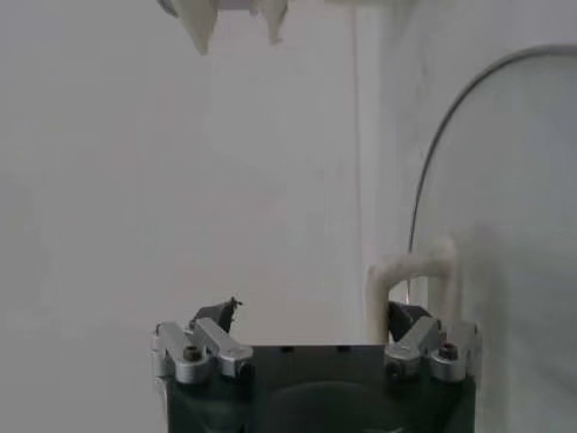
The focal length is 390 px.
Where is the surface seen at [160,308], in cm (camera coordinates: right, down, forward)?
(-19.9, 14.4, 60.0)

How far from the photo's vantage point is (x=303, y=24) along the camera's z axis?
2.016ft

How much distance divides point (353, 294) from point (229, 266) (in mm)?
201

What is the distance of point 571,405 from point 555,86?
0.139 meters

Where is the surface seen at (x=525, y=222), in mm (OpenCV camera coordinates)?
(119, 3, 193)

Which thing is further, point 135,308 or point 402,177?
point 135,308

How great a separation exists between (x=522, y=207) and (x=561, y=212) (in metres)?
0.030

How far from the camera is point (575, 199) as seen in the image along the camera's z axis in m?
0.159

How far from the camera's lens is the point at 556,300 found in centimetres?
17.1

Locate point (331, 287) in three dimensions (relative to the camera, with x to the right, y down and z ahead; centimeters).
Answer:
(6.9, 11.3, 61.4)

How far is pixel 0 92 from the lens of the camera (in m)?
0.591

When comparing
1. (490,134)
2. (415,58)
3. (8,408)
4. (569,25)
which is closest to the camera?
(569,25)

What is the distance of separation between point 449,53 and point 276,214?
0.375 metres

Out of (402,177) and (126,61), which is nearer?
(402,177)

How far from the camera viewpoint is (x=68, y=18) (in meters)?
0.600

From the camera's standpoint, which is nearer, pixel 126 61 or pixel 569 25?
pixel 569 25

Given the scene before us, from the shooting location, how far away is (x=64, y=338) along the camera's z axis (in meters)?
0.590

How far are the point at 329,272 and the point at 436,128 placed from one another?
1.148 feet

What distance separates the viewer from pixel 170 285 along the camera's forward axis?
0.601m

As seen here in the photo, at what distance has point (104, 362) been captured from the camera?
59.4 cm

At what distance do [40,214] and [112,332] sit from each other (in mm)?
212

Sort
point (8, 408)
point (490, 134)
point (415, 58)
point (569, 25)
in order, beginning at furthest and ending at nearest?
point (8, 408) → point (415, 58) → point (490, 134) → point (569, 25)

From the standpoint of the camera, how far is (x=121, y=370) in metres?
0.595
